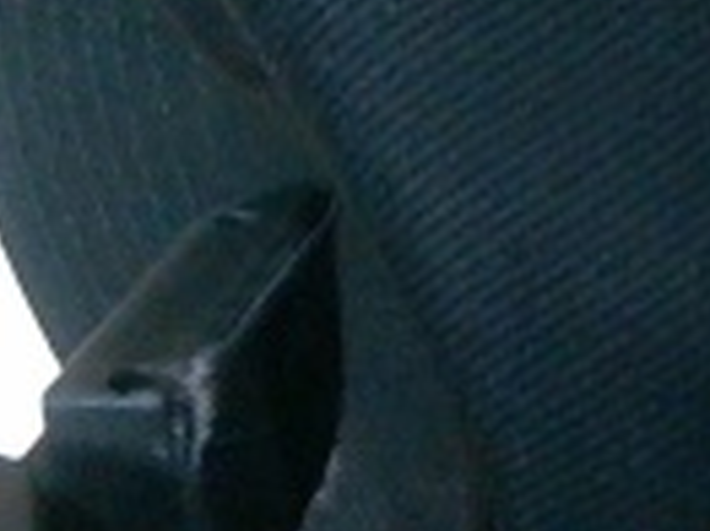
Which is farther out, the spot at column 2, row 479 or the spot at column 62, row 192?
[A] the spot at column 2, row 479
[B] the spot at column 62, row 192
B
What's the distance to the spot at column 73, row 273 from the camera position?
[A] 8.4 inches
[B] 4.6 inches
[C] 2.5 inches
A
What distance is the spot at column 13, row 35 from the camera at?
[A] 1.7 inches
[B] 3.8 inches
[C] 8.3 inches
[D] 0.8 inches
C
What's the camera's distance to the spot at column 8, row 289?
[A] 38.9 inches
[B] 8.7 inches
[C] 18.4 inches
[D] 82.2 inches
B
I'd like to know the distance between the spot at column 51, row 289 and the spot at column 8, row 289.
0.4 inches
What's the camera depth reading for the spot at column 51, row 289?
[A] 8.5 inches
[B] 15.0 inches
A
